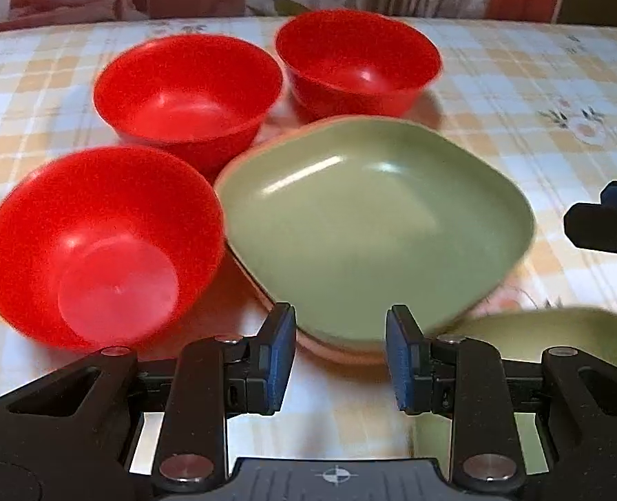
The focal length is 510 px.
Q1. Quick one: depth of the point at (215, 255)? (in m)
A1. Roughly 0.22 metres from the viewpoint.

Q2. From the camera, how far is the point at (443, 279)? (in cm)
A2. Estimated at 27 centimetres.

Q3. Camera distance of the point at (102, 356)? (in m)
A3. Its depth is about 0.09 metres.

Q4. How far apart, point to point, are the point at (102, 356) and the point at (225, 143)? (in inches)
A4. Close to 8 inches.

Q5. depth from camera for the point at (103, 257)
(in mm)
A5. It's about 266 millimetres away.

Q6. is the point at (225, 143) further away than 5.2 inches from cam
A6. yes

